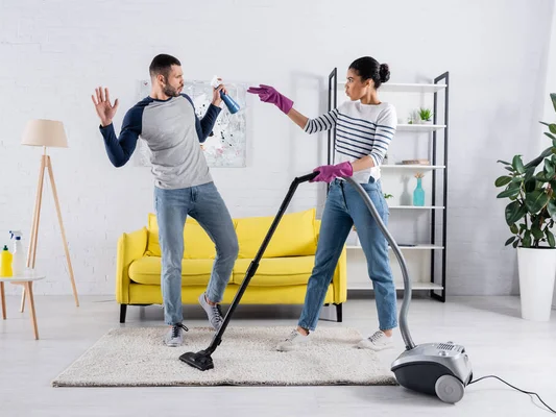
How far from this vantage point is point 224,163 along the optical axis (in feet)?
16.0

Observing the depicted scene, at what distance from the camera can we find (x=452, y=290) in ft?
16.5

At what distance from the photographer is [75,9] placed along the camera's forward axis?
15.8 ft

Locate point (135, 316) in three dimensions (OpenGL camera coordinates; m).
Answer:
(-0.98, -0.74, -4.00)

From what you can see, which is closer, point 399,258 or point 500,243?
point 399,258

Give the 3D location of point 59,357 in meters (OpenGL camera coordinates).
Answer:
(-1.08, -0.74, -2.88)

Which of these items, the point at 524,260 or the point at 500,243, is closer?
the point at 524,260

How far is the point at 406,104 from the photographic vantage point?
4.95 metres

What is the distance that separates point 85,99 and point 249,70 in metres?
1.39

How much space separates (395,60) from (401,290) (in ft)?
6.45

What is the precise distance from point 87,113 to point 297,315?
2.45 m

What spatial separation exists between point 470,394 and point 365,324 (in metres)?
1.44

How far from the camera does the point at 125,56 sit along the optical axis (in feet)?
15.9

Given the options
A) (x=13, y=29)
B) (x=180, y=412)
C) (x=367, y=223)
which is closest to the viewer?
(x=180, y=412)

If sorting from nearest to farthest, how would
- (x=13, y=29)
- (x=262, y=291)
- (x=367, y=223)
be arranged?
1. (x=367, y=223)
2. (x=262, y=291)
3. (x=13, y=29)

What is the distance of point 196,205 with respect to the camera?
302 centimetres

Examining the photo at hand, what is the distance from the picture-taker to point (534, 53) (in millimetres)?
5010

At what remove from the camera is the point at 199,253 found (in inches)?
167

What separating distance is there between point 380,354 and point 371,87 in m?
1.36

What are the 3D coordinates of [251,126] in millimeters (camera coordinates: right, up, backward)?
(-220, 691, -4899)

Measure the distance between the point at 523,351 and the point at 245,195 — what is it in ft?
8.39

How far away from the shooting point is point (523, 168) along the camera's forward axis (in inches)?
164
